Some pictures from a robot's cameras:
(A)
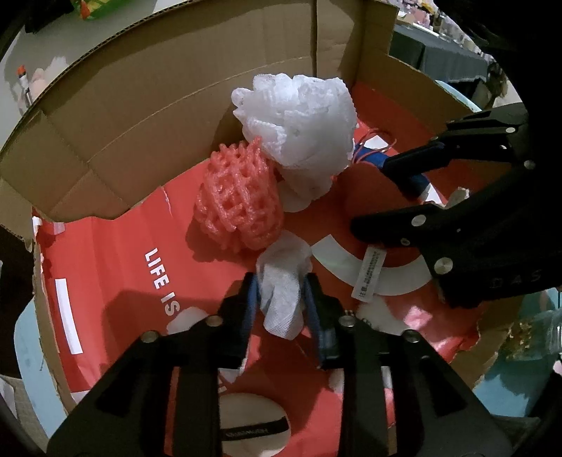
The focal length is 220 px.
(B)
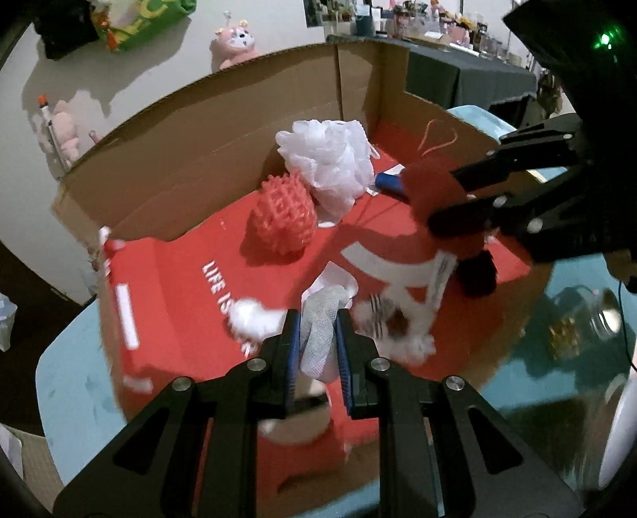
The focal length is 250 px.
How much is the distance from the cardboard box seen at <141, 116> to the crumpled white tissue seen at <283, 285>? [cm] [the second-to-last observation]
14.7 cm

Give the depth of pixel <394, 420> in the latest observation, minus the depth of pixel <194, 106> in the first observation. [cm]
-8.7 cm

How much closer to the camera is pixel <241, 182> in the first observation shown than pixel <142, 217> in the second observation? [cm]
9.2 cm

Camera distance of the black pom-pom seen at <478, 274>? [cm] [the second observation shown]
15.7 cm

